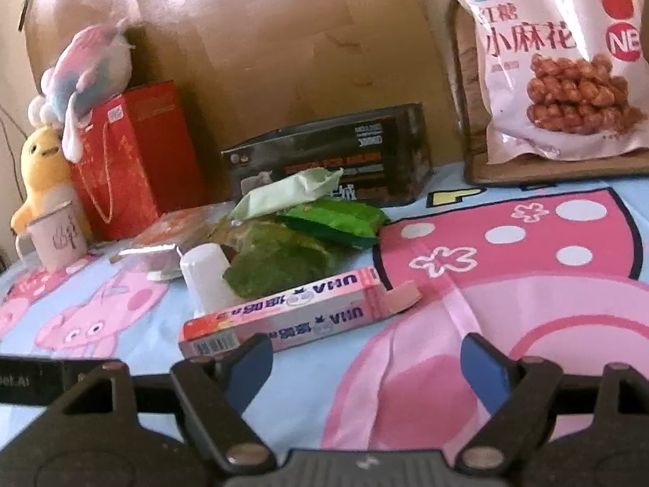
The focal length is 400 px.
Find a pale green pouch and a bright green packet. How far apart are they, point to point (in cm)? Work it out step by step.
Pale green pouch: pixel (311, 183), depth ≈ 28.6 cm
Bright green packet: pixel (343, 222), depth ≈ 27.7 cm
Offset in the image plane ≈ 3.8 cm
Depth offset = 28.6 − 27.7 = 0.9 cm
Total distance = √(offset in the image plane² + depth offset²) = √(3.8² + 0.9²) = 3.9 cm
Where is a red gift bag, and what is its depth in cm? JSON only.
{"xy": [136, 172], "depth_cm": 44.2}
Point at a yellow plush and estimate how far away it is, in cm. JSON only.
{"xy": [44, 167], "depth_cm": 46.4}
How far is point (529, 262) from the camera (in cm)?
22.0
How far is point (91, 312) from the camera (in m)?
0.303
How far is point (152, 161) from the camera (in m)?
0.450
